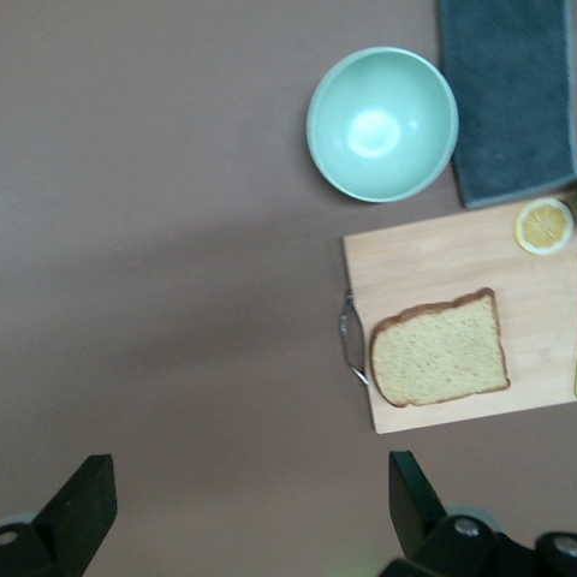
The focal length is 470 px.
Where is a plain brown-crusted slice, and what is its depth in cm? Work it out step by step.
Position in the image: (434, 354)
Edge pixels: (371, 363), (499, 337)
Size in pixels = sqrt((499 - 371)^2 + (363 - 337)^2) = 131 px
Actual size ≈ 14.1 cm
Depth = focal length * actual size / size in pixels = 470 * 14.1 / 131 = 50.6 cm
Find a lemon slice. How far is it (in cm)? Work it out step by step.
Position in the image: (543, 221)
Edge pixels: (515, 225), (572, 225)
Size in pixels = 572 - 515 = 57 px
Actual size ≈ 6.0 cm
Depth = focal length * actual size / size in pixels = 470 * 6.0 / 57 = 49.5 cm
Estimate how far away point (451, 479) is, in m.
0.566
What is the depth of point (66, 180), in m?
0.486
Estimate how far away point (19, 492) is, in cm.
58.3
